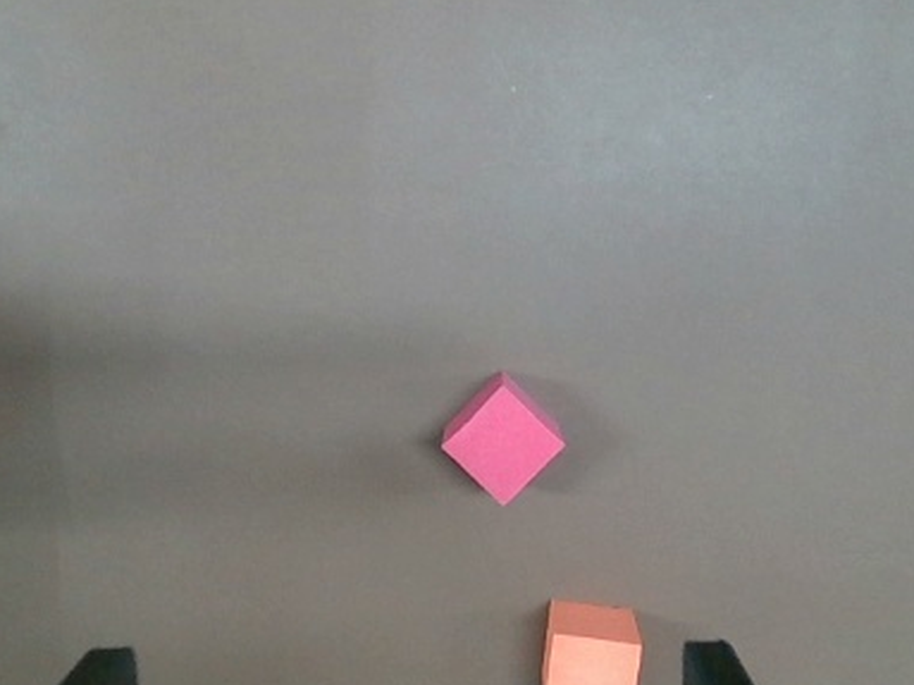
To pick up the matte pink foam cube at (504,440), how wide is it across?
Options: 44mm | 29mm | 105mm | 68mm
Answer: 68mm
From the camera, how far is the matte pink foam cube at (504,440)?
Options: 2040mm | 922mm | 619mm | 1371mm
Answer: 619mm
